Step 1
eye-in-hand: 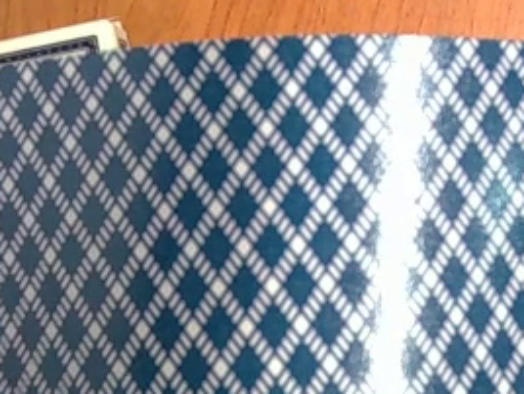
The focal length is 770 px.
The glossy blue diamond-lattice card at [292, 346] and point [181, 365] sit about 9 millimeters from each other.
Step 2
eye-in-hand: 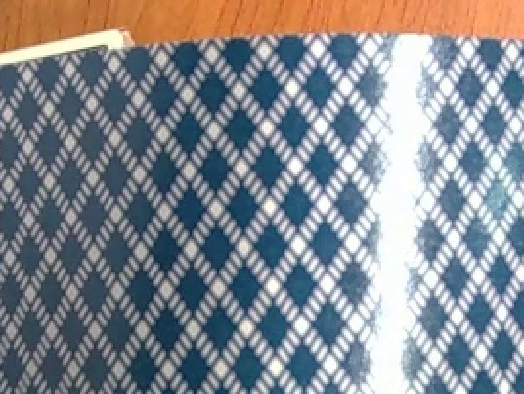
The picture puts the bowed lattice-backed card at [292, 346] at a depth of 59 millimeters.
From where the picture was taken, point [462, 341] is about 62 millimeters away.
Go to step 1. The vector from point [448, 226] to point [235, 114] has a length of 19 millimeters.
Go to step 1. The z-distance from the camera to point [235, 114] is 60 millimeters.
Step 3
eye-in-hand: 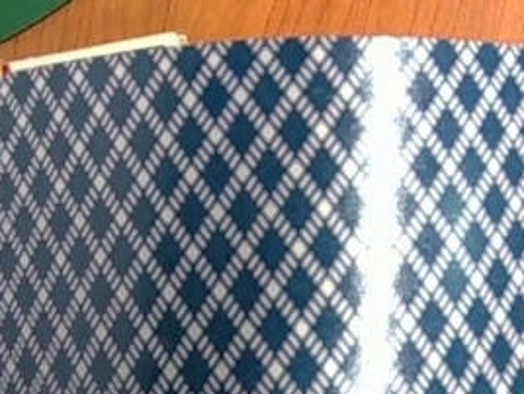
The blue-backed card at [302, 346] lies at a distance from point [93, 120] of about 27 millimeters.
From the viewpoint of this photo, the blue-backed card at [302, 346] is 59 millimeters away.
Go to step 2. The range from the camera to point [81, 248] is 65 millimeters.
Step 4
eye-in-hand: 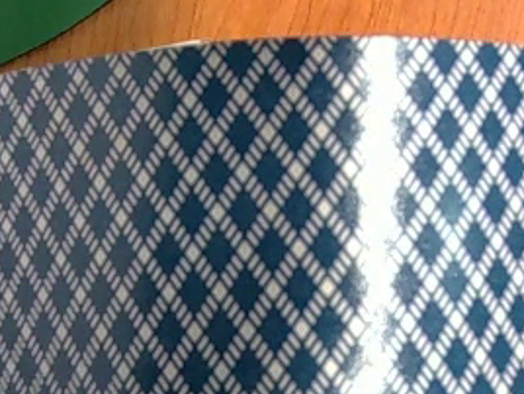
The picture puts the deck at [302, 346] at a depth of 59 millimeters.
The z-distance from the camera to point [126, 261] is 64 millimeters.
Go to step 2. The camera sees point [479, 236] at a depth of 62 millimeters.
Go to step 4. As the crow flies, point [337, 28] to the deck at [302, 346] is 247 millimeters.
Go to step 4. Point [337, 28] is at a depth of 293 millimeters.
